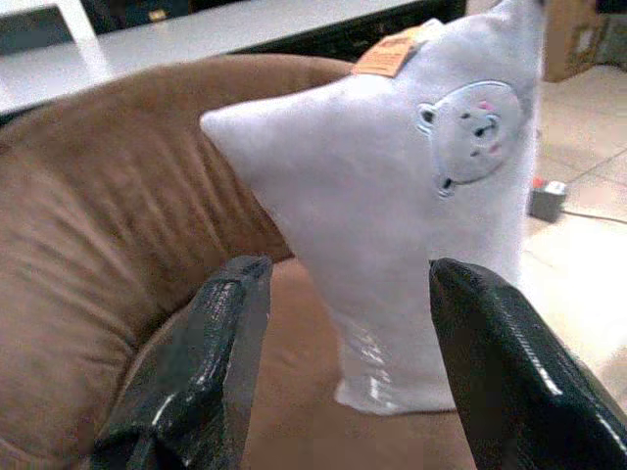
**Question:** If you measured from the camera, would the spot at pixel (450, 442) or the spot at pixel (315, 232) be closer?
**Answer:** The spot at pixel (315, 232)

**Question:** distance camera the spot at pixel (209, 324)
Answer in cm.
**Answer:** 6.8 cm

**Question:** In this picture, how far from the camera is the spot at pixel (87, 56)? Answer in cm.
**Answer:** 94.2 cm

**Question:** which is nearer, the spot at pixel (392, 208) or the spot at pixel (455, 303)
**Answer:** The spot at pixel (455, 303)

